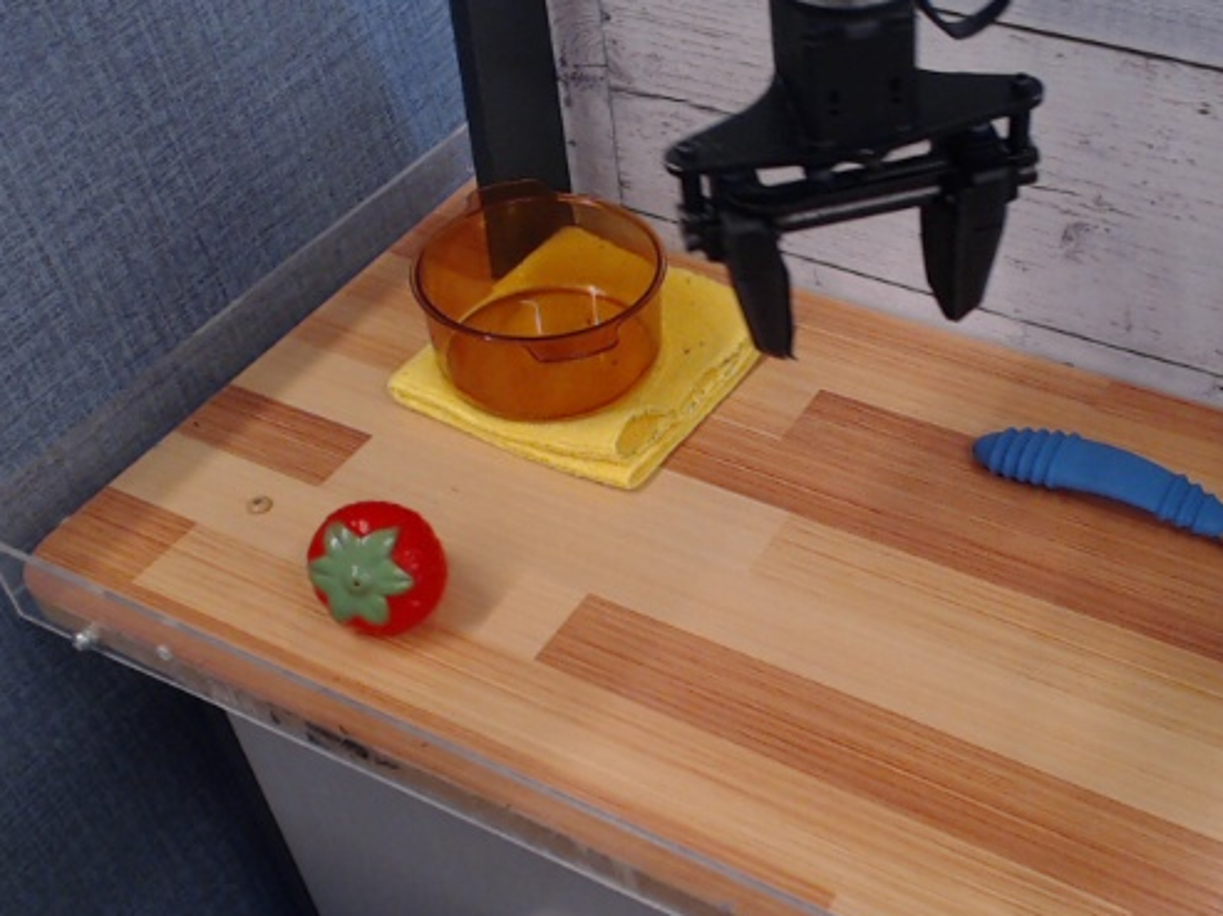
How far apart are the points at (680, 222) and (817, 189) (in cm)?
3.9
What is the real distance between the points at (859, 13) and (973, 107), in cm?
5.7
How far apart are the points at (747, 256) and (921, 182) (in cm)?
5.3
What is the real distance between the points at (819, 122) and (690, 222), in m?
0.045
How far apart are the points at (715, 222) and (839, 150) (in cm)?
4.0
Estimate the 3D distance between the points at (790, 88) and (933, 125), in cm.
4.0
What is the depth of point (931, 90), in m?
0.407
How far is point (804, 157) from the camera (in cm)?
39.2
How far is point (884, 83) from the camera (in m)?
0.380
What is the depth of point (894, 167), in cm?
41.6
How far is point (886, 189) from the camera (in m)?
0.413
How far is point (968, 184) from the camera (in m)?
0.408
